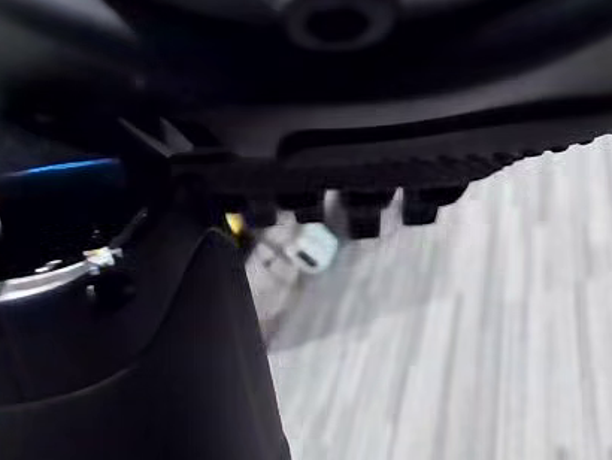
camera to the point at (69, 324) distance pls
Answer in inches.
2.0

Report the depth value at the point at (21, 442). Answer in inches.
2.1

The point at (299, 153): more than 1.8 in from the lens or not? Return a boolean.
True

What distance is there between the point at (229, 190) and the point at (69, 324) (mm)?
33

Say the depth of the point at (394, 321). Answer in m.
1.048

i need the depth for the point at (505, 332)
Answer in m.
0.828

